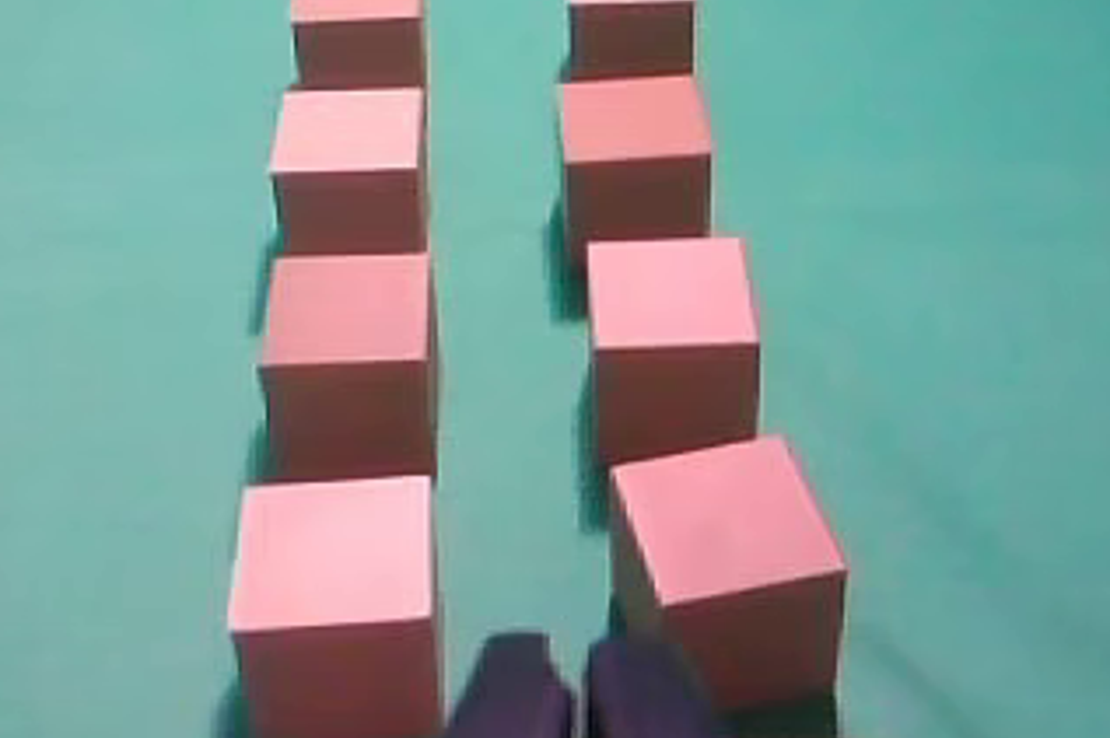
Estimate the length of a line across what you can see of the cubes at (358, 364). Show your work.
Physical size ≈ 2.9 cm
Endpoints: (264, 371), (432, 360)
Size in pixels = √((432 - 264)² + (371 - 360)²) = 168 px
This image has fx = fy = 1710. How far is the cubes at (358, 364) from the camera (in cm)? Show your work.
Depth = focal length · physical size / size in pixels = 1710 · 2.9 / 168 = 29.5 cm
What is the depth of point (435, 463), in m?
0.313
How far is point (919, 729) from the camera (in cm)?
26.3
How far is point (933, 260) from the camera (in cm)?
36.4
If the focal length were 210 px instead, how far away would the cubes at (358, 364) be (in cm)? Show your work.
Depth = focal length · physical size / size in pixels = 210 · 2.9 / 168 = 3.6 cm
